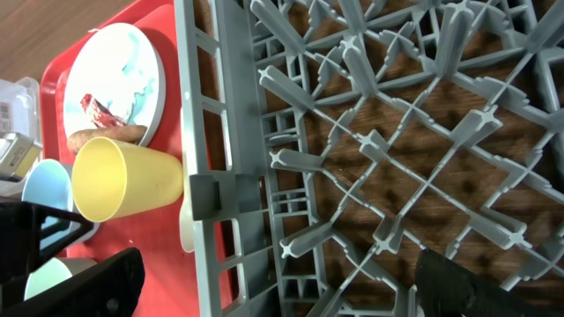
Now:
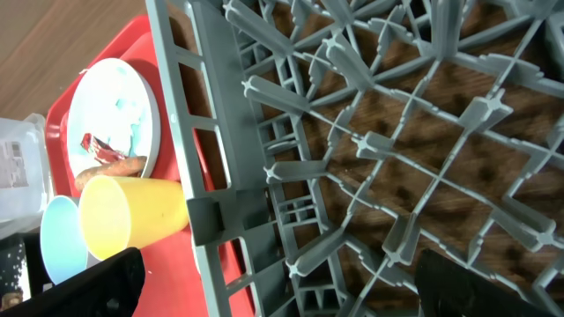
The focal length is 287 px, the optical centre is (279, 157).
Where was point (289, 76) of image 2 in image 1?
[298, 73]
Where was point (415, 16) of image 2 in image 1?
[423, 34]
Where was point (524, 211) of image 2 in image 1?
[500, 217]
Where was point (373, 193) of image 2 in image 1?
[363, 193]
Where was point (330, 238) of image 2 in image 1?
[319, 229]
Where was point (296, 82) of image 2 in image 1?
[304, 80]
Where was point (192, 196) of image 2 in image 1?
[195, 172]
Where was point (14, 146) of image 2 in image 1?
[3, 108]
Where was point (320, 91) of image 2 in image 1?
[325, 91]
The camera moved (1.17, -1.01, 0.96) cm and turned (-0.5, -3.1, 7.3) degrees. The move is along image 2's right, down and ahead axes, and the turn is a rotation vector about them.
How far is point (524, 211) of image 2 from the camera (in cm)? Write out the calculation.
In image 1: (500, 217)
Lens distortion: small
Corrected for the turn = (500, 217) rotated by (0.5, 3.1, -7.3) degrees = (532, 186)
Parallax in y = 186 - 211 = -25 px
Pixels from centre = 186 - 157 = 29 px
Depth = (focal length × move down - pixels from centre × move ahead) / parallax = (287 × (-1.01) - 29 × 0.96) / (-25) = (-289.87 - 27.84) / (-25) = -317.71 / (-25) = 12.7 cm
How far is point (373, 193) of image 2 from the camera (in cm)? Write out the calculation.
In image 1: (363, 193)
Lens distortion: small
Corrected for the turn = (363, 193) rotated by (0.5, 3.1, -7.3) degrees = (384, 179)
Parallax in y = 179 - 193 = -14 px
Pixels from centre = 179 - 157 = 22 px
Depth = (focal length × move down - pixels from centre × move ahead) / parallax = (287 × (-1.01) - 22 × 0.96) / (-14) = (-289.87 - 21.12) / (-14) = -310.99 / (-14) = 22.2 cm
